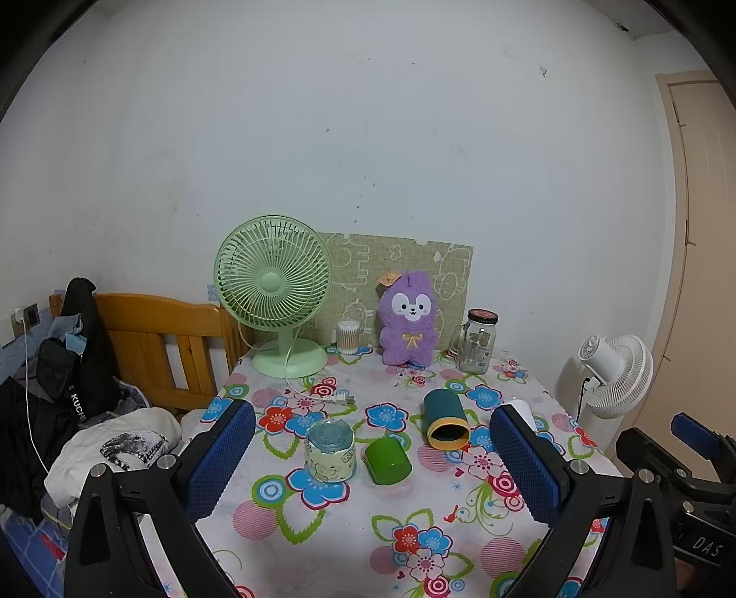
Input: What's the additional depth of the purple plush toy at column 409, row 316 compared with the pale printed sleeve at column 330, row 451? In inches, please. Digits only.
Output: 12.7
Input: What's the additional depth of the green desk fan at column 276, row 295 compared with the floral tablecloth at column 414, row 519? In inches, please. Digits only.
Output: 7.4
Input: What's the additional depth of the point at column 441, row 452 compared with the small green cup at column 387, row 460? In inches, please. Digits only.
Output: 2.8
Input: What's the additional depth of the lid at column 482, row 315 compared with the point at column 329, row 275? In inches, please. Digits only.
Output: 3.6
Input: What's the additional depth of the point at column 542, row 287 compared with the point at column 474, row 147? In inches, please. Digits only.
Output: 5.4
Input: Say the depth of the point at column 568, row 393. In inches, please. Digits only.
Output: 34.1
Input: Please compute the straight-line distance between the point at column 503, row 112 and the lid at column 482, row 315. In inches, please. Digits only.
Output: 22.3
